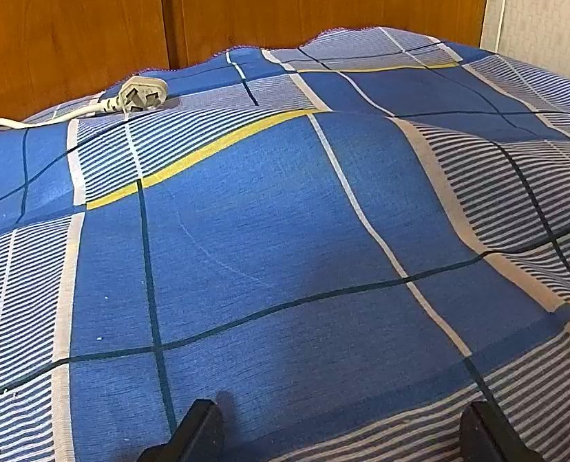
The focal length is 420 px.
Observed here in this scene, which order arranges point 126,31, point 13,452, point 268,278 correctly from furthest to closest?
point 126,31
point 268,278
point 13,452

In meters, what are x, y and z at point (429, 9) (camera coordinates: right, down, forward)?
(0.168, -0.283, 0.455)

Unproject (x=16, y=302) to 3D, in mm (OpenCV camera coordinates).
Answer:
(-121, 27, 161)

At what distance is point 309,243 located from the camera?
0.571 feet

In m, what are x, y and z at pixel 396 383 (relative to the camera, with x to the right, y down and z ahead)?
(0.034, 0.046, 0.120)

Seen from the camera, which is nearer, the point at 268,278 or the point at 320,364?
the point at 320,364

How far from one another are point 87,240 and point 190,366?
9.5 centimetres

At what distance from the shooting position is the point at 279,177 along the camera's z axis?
200mm

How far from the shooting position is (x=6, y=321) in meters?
0.153

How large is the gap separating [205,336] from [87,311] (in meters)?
0.053

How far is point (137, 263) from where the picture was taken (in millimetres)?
173

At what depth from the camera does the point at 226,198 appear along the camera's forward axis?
200 millimetres

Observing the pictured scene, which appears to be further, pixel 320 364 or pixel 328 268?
pixel 328 268

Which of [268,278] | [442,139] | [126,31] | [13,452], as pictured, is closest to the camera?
[13,452]

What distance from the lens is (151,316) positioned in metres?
0.149

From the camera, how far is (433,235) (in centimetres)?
17.6

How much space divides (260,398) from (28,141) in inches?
9.56

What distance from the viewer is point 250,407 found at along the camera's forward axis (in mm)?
118

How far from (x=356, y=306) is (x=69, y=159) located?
7.56 inches

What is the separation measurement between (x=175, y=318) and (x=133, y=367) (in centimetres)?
2.4

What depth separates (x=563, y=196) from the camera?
0.165m

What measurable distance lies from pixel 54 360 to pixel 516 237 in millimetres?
198
